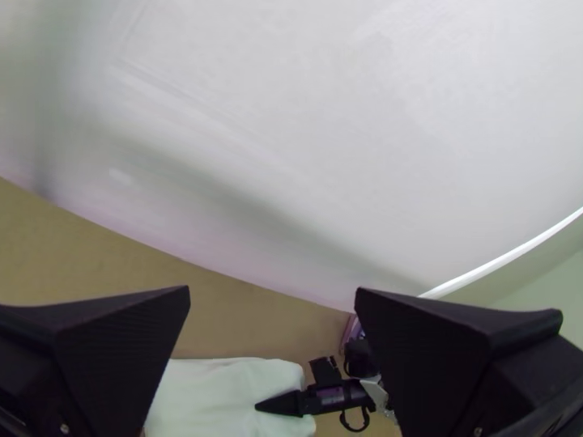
How far back from the lens is the spot at pixel (x=211, y=151) in millimetres? about 395 mm
Determine whether the spot at pixel (x=402, y=239) is positioned farther from the camera than the spot at pixel (x=385, y=347). Reply YES or NO. YES
In this photo, does the spot at pixel (x=299, y=319) lie less than 260 mm from the point the shot was taken from? Reply YES or NO. NO
How far is the spot at pixel (x=94, y=274) from where the picture was taken in millimetres? about 342 mm
Tell me the distance from the camera to the spot at pixel (x=115, y=277). Measure in millimetres. about 368 mm
distance the spot at pixel (x=211, y=151) and the spot at pixel (x=299, y=319)
Measure in millimetres. about 427 mm
What's the z-distance of the spot at pixel (x=128, y=197) from the camera in millimetres? about 445 mm
